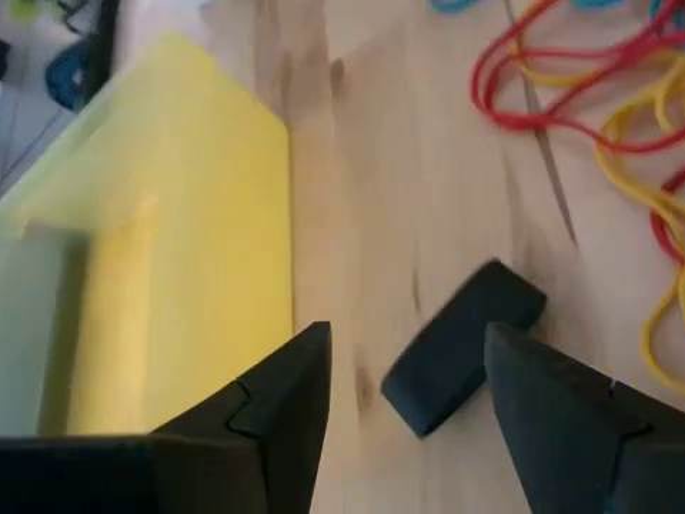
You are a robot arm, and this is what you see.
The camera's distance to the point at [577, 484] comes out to 0.07 m.
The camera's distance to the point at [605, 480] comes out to 0.06 m.
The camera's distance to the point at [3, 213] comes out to 0.33 m.
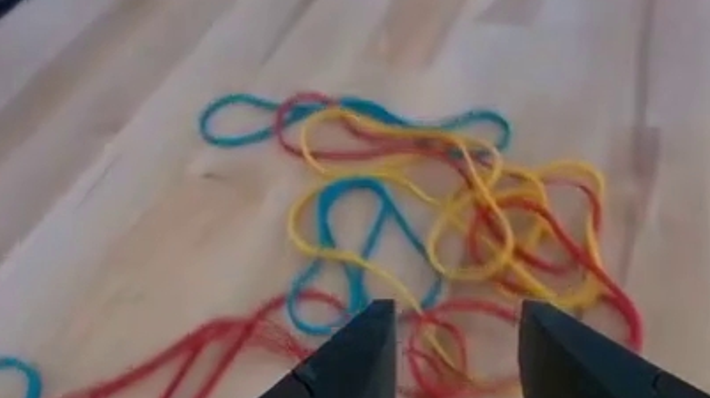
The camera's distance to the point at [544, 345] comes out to 0.09 m.
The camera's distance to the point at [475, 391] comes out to 0.18 m.
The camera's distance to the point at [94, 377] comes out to 0.20 m.
